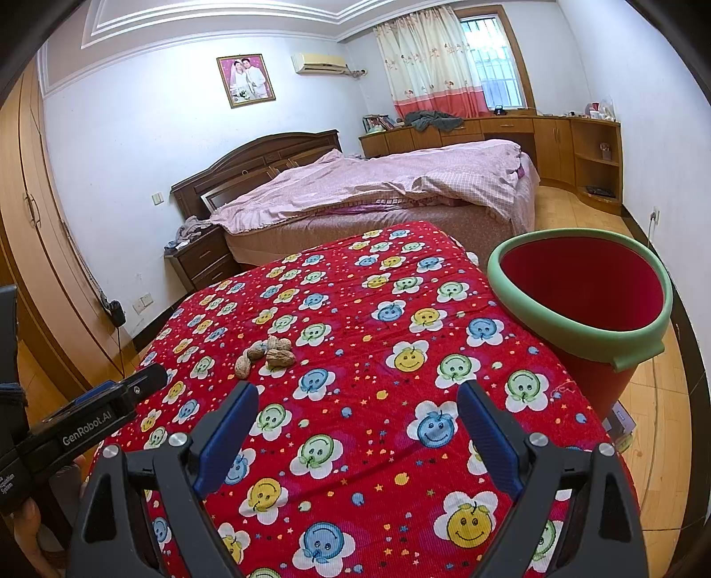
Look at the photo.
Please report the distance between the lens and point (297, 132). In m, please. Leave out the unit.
2.503

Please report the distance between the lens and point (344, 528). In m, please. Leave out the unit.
0.126

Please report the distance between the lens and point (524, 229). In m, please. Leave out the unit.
0.734

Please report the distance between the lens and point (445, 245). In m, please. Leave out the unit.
0.388

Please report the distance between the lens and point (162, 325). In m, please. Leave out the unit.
1.817

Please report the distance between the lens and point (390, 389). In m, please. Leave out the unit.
0.209

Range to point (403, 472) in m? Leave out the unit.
0.150

